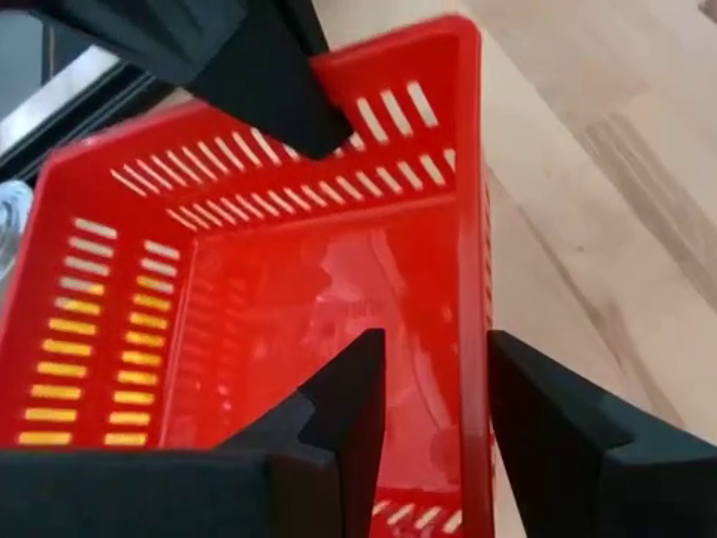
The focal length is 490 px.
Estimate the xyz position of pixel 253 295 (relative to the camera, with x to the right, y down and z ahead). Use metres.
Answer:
(-0.040, 0.010, 0.191)

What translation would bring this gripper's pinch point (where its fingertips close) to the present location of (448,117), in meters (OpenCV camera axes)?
(0.007, -0.061, 0.021)

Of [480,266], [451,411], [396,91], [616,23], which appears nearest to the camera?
[480,266]

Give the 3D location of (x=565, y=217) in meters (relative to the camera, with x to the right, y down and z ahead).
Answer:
(0.109, -0.027, 0.248)

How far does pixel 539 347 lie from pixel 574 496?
178 millimetres

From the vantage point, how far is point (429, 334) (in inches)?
6.12

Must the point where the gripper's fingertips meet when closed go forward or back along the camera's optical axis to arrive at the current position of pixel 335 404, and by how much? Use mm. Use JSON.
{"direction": "back", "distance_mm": 38}

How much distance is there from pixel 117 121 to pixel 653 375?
1.622ft

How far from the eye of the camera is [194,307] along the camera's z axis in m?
0.20

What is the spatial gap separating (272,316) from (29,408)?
0.08 m

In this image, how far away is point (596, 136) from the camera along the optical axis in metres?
0.26

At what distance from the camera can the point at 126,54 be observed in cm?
12.2

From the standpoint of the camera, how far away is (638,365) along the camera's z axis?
0.680ft

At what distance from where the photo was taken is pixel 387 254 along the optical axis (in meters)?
0.17

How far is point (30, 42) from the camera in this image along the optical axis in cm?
304.4

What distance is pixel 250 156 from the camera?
6.19 inches

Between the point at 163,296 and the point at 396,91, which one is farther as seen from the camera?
the point at 163,296

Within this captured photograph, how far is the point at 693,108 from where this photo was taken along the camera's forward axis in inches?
9.30

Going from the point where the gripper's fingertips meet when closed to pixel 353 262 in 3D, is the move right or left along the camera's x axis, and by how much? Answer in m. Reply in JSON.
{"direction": "left", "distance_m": 0.019}

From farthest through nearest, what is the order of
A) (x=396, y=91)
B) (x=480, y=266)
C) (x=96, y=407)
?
1. (x=96, y=407)
2. (x=396, y=91)
3. (x=480, y=266)

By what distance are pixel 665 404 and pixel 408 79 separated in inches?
6.93

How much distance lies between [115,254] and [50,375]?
4.7 cm

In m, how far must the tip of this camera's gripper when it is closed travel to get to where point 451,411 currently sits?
0.05

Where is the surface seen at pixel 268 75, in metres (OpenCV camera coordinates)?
(-0.022, -0.047, 0.118)

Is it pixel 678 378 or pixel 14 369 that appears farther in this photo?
pixel 678 378

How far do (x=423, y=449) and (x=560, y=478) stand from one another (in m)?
0.09
